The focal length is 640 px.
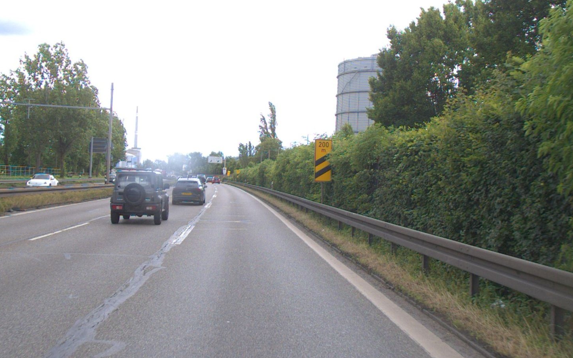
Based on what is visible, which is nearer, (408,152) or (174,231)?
(408,152)

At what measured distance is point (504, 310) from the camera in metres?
6.97

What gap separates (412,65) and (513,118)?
22315 millimetres

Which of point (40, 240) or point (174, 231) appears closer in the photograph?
point (40, 240)

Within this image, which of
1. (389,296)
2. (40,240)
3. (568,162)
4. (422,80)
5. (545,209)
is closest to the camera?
(568,162)

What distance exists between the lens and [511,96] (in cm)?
815

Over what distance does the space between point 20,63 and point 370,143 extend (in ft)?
230

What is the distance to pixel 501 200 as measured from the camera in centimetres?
890

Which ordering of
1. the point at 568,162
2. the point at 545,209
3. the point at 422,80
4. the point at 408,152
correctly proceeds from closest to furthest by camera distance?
the point at 568,162, the point at 545,209, the point at 408,152, the point at 422,80

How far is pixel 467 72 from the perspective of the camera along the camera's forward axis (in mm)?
27879

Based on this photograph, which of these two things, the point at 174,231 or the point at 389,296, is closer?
the point at 389,296

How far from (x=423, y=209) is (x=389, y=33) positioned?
20.2 m

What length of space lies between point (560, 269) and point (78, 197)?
31.1 metres

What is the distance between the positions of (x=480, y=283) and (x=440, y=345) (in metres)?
3.10

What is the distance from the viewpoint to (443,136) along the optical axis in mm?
10863

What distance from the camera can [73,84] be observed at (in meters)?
78.2

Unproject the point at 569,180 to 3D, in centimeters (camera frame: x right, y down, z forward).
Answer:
(301, 1, 695)

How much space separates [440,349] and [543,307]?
4.11 feet

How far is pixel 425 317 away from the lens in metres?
7.46

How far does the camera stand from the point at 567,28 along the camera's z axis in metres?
6.23

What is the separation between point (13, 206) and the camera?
24862 millimetres

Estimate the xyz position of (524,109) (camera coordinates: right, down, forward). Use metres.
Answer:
(2.48, -0.69, 6.79)

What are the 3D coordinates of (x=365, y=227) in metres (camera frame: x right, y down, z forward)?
(1.73, 1.02, 14.02)
